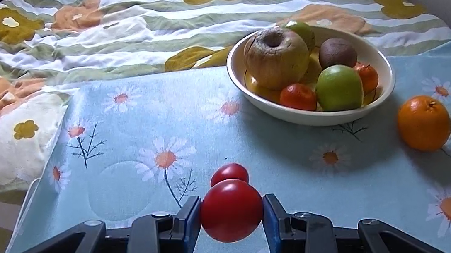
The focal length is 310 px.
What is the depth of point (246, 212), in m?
0.137
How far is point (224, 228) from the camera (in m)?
0.137
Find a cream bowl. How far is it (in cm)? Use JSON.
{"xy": [382, 99], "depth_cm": 28.8}
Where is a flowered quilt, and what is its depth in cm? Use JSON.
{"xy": [92, 28], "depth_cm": 100.3}
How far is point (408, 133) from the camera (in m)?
0.270
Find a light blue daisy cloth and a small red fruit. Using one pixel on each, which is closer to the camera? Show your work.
Light blue daisy cloth: at (154, 128), depth ≈ 33.7 cm
Small red fruit: at (231, 211), depth ≈ 13.6 cm
Depths: 13.6 < 33.7
Closer: small red fruit
